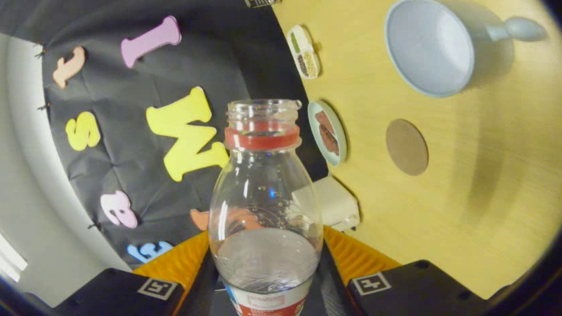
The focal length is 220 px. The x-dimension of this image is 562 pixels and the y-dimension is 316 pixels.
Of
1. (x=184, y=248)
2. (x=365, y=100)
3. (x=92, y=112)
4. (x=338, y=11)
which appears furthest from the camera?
(x=92, y=112)

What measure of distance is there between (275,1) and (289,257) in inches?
27.46

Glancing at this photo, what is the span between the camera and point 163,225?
0.916 m

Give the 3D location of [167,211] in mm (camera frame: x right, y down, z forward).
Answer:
(-515, 292, 894)

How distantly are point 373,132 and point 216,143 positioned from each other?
22.87 inches

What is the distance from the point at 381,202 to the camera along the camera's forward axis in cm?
52.1

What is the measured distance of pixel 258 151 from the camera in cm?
9.4

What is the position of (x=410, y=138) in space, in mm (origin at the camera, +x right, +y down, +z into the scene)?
(205, -30, 303)

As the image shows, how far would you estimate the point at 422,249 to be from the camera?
13.39 inches

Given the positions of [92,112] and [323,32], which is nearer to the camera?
[323,32]

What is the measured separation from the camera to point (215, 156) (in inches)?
32.55

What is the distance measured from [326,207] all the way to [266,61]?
23.75 inches

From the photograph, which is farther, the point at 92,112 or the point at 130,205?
the point at 130,205

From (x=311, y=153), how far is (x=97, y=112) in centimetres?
99.2

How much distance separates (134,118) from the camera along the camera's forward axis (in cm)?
77.0

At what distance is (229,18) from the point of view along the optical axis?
672 millimetres

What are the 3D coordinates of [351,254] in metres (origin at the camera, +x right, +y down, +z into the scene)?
(0.038, 0.059, 0.103)

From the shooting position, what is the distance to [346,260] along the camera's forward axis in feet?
0.321

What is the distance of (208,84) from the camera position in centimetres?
74.6

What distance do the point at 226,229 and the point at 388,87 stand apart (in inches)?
13.23

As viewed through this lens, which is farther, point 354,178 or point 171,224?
point 171,224

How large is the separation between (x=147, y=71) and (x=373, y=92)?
0.836 m

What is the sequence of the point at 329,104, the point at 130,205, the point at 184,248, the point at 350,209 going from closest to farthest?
the point at 184,248, the point at 350,209, the point at 329,104, the point at 130,205
